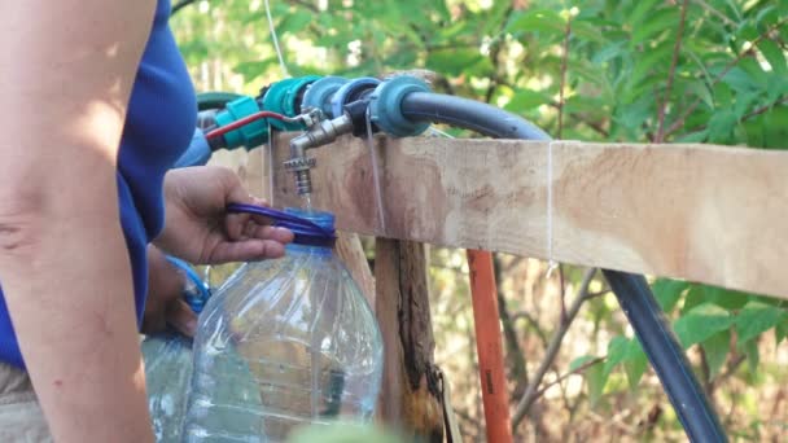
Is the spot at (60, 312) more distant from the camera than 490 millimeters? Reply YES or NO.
YES
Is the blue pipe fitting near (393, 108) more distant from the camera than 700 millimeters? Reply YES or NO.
YES
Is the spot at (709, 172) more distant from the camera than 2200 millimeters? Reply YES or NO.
NO
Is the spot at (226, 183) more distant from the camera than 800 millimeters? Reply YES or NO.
YES
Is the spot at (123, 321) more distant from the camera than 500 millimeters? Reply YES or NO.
YES
